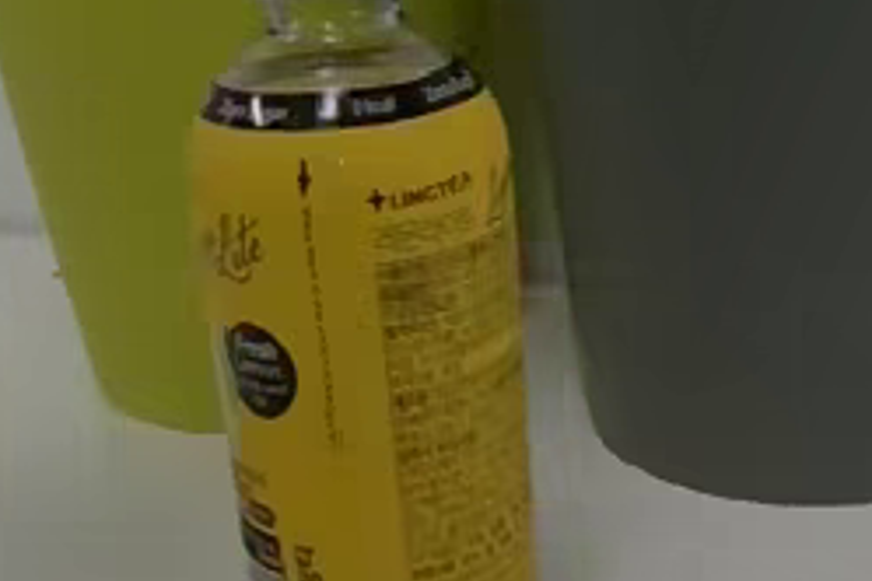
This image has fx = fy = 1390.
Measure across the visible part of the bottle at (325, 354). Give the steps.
Physical size ≈ 6.0 cm
Endpoints: (217, 363), (521, 338)
Apparent size = √((521 − 217)² + (363 − 338)²) = 305 px
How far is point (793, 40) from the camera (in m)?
0.373
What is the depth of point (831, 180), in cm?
39.1
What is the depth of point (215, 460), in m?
0.478
